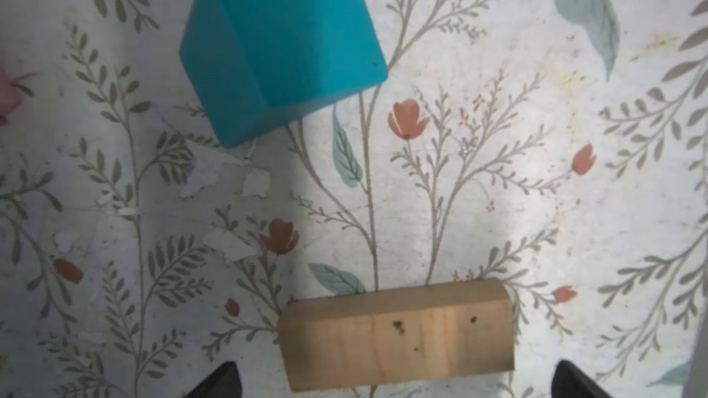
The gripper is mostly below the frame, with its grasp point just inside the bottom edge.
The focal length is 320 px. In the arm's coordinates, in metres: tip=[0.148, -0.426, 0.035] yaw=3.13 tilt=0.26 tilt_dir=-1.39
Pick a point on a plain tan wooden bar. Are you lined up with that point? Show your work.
Plain tan wooden bar: at (430, 331)
Spot straight below the gripper: (393, 360)
Gap right in the image ≈ 0.011 m
Gap up in the image ≈ 0.010 m
Image right, in the arm's axes = (cos(yaw), sin(yaw)) = (cos(3.13), sin(3.13)) = (-1.000, 0.012)
Image up, in the arm's axes = (-sin(yaw), cos(yaw)) = (-0.012, -1.000)
Move = gap right × image right + gap up × image up = 0.011 × (-1.000, 0.012) + 0.010 × (-0.012, -1.000) = (-0.011, -0.010) m
New position = tip + move = (0.148, -0.426) + (-0.011, -0.010) = (0.137, -0.436) m
Distance to move = √((-0.011)² + (-0.010)²) = 0.015 m
Lined up (within 0.02 m)? 0.015 < 0.02, so yes
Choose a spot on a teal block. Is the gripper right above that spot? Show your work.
Teal block: at (281, 51)
Spot straight below the gripper: (393, 360)
Gap right in the image ≈ -0.026 m
Gap up in the image ≈ 0.086 m
Image right, in the arm's axes = (cos(yaw), sin(yaw)) = (cos(3.13), sin(3.13)) = (-1.000, 0.012)
Image up, in the arm's axes = (-sin(yaw), cos(yaw)) = (-0.012, -1.000)
Move = gap right × image right + gap up × image up = -0.026 × (-1.000, 0.012) + 0.086 × (-0.012, -1.000) = (0.025, -0.086) m
New position = tip + move = (0.148, -0.426) + (0.025, -0.086) = (0.173, -0.512) m
Distance to move = √(0.025² + (-0.086)²) = 0.090 m
Lined up (within 0.02 m)? 0.090 ≥ 0.02, so no
